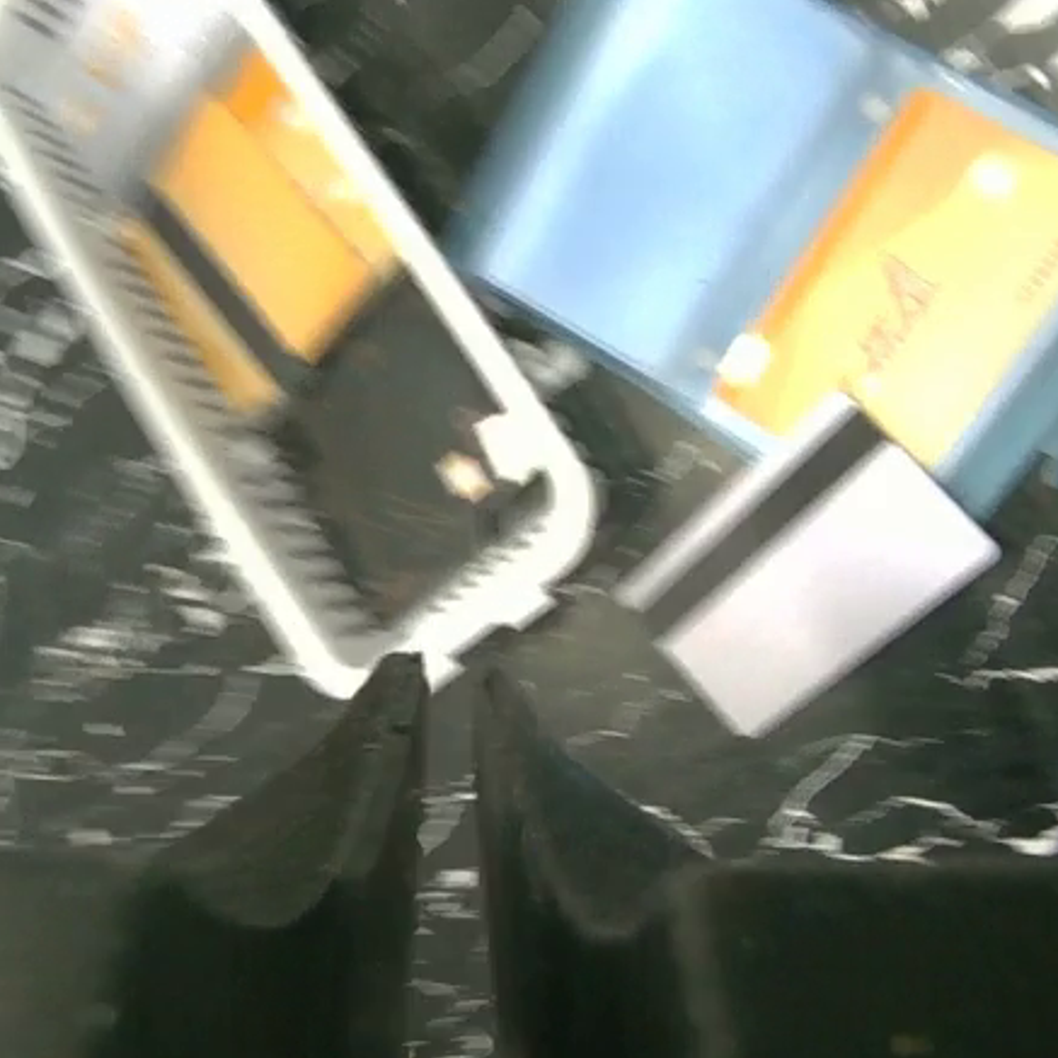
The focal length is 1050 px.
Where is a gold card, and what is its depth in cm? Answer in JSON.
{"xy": [959, 238], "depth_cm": 24.8}
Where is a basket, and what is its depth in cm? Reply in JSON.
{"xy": [32, 15], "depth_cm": 35.8}
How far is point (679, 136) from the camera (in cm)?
26.8
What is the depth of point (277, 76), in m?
0.330
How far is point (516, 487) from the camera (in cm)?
30.3
